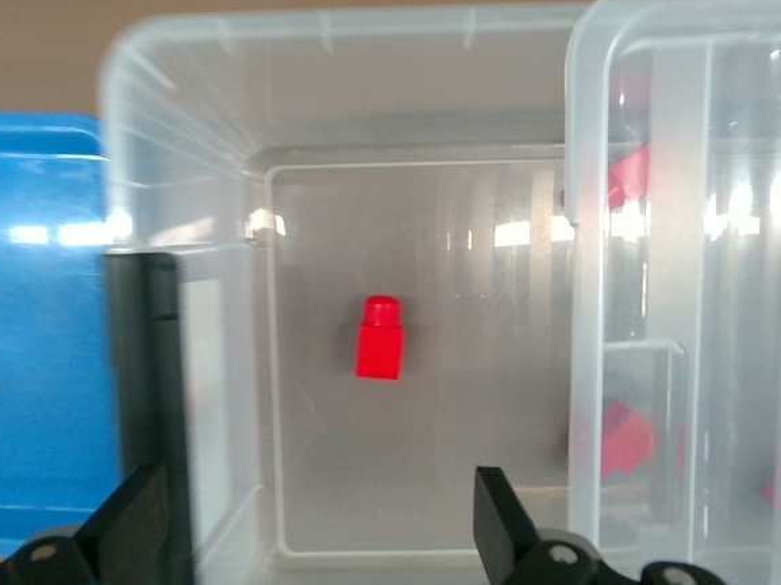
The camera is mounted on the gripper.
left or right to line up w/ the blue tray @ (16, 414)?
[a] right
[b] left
[b]
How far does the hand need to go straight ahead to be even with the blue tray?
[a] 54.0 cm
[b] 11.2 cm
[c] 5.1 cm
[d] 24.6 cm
[d]
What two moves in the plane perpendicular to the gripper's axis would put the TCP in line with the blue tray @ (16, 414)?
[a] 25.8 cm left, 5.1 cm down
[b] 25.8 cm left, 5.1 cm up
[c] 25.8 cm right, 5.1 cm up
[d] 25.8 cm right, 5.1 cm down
[a]
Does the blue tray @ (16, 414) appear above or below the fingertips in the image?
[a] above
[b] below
[a]
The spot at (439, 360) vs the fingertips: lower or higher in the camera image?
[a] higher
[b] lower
[a]
